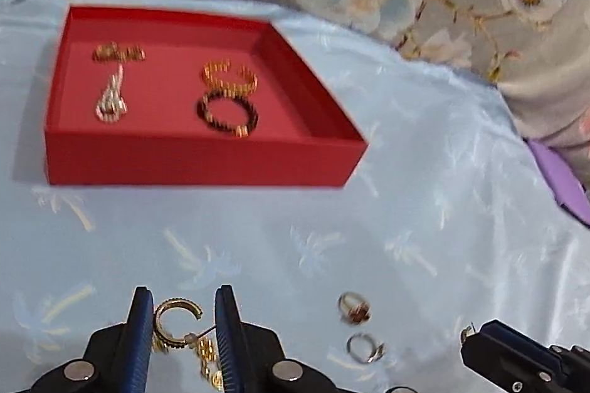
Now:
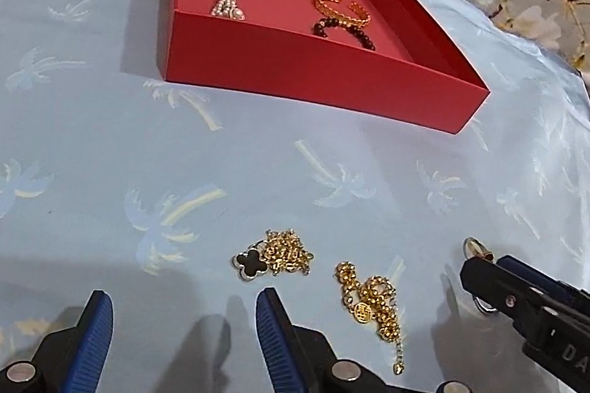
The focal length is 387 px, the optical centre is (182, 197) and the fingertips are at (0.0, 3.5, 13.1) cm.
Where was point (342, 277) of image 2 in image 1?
[201, 352]
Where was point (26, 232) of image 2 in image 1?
out of view
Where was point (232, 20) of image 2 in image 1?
[104, 127]
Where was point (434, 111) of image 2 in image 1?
[312, 173]
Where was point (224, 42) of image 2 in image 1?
[96, 150]
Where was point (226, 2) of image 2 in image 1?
[109, 96]
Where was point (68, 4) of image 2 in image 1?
out of view
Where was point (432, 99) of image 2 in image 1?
[308, 163]
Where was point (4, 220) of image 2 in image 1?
out of view
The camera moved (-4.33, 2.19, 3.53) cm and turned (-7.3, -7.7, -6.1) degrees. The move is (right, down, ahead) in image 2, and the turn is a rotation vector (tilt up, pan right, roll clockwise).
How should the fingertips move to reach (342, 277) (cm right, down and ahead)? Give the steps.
Match in image 1: (201, 352)
Lens distortion: too large to triangulate
Depth ≈ 16.0 cm
Right of the camera ≈ 7.2 cm
Down from the camera ≈ 3.6 cm
From the fingertips = (right, down, depth) - fingertips = (7.2, 3.6, 16.0) - (0.0, 3.5, 13.1) = (7.2, 0.1, 2.9) cm
Would the fingertips close on that exact spot? no
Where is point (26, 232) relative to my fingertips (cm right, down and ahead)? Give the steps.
Match in image 1: out of view, so can't triangulate
Depth ≈ 15.2 cm
Right of the camera ≈ -6.5 cm
Down from the camera ≈ 1.5 cm
From the fingertips = (right, down, depth) - fingertips = (-6.5, 1.5, 15.2) - (0.0, 3.5, 13.1) = (-6.5, -2.0, 2.1) cm
Would the fingertips close on that exact spot? no
